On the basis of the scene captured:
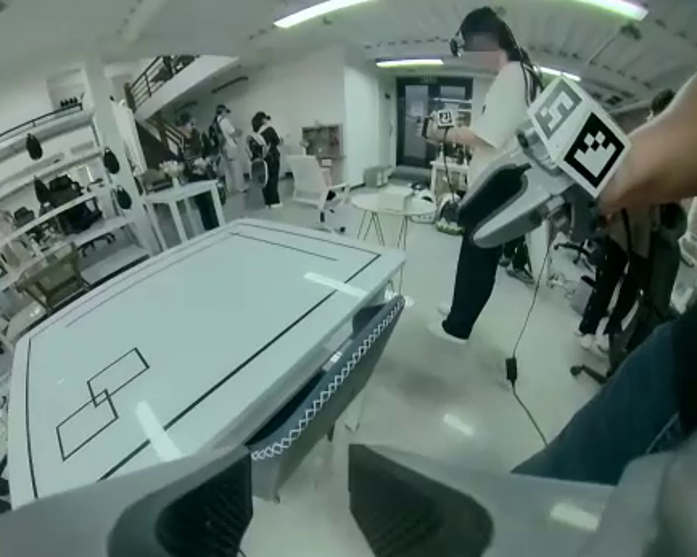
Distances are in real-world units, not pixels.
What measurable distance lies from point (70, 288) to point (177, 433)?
2.455 meters

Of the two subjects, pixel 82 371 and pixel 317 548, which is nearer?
pixel 82 371

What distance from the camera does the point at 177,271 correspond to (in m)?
0.488

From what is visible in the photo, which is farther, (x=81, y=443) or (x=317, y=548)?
(x=317, y=548)

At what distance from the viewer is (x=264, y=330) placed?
0.331 m

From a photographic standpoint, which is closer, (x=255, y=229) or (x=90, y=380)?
(x=90, y=380)

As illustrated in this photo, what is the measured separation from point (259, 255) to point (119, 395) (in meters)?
0.411

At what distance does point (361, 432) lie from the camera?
0.922 m

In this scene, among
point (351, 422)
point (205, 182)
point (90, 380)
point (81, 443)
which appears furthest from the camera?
point (205, 182)

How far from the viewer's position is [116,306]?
0.366 meters

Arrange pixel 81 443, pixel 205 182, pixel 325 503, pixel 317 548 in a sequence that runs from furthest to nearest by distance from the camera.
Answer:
pixel 205 182, pixel 325 503, pixel 317 548, pixel 81 443

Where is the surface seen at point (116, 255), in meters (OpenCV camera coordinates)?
(-2.842, -0.443, 2.237)

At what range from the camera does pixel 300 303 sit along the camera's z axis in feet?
1.285

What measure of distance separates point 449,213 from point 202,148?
2972 mm

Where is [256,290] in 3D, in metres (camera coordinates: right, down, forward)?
(-0.165, 0.019, 0.421)

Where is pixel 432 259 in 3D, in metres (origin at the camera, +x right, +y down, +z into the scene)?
(0.799, -0.187, 2.370)

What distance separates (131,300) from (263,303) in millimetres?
313

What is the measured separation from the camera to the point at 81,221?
1914mm

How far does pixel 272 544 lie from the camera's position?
49.1 centimetres

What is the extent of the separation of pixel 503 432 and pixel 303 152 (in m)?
5.229

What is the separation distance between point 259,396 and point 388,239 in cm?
264.1

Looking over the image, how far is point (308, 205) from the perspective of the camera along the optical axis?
2.520 metres

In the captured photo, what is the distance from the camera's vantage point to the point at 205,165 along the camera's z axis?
2380 millimetres
